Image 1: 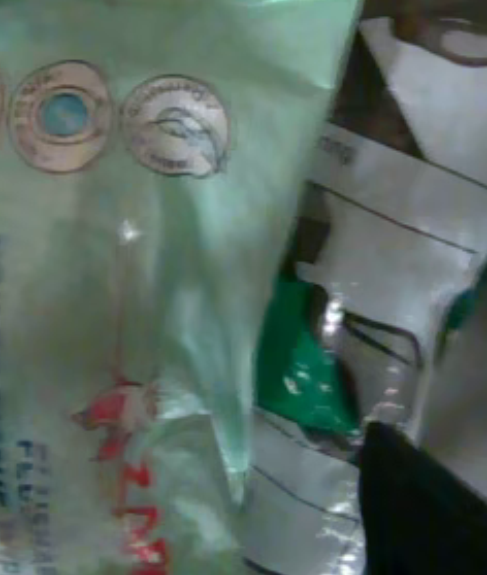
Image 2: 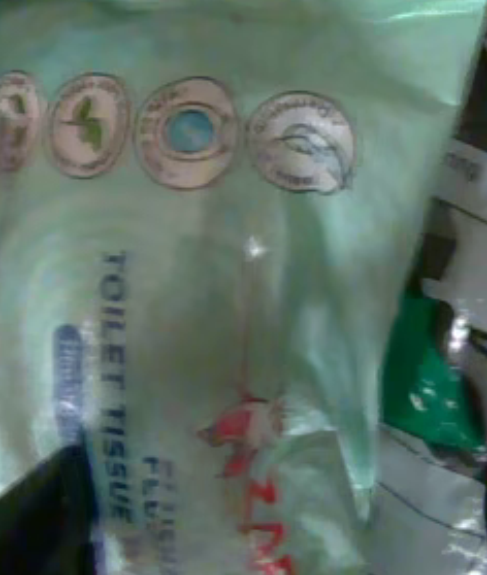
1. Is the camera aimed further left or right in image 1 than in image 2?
right
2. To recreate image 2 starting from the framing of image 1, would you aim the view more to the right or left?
left
